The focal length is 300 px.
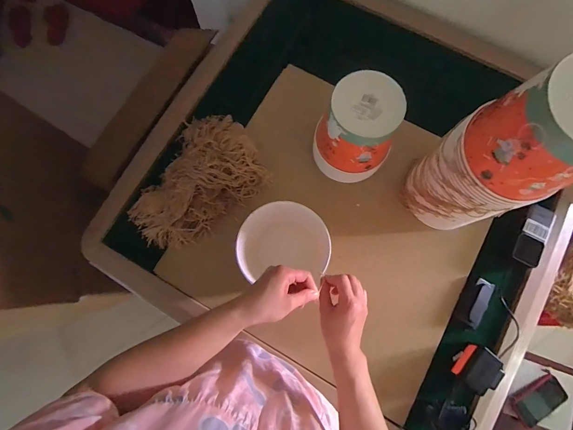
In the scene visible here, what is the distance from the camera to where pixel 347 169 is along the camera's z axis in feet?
2.056

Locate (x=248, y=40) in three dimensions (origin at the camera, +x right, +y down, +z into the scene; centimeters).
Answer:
(-9.3, -42.9, 73.8)

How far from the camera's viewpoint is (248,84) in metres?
0.719

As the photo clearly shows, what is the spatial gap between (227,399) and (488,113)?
19.29 inches

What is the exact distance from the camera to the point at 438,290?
2.125ft

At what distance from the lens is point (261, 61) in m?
0.721

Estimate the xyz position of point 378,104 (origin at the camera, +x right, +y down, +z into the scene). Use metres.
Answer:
(0.161, -0.193, 0.523)

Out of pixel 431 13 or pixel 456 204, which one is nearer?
pixel 456 204

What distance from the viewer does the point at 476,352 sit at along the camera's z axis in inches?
22.13

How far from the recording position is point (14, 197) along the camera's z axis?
0.801 metres

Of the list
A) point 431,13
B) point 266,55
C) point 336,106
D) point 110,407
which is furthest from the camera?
point 431,13

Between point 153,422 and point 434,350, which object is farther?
point 434,350

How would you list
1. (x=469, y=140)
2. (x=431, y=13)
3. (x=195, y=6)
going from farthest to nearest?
(x=195, y=6), (x=431, y=13), (x=469, y=140)

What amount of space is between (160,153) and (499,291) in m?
0.803

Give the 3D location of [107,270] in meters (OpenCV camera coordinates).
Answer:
(-0.410, 0.127, 0.687)

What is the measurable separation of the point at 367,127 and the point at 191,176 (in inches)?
14.53

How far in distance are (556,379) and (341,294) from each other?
909 millimetres

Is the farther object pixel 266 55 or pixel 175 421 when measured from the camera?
pixel 266 55

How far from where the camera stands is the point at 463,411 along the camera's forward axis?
1.853 feet

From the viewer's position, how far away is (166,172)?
2.127 ft

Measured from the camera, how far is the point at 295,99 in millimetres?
745

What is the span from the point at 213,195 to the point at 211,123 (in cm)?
17.1

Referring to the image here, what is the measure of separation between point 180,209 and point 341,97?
0.392m
